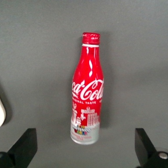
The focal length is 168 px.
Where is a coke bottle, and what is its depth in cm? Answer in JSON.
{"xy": [87, 88], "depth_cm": 25.4}
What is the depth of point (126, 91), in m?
0.309
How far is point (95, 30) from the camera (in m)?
0.282
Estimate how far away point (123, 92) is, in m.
0.310
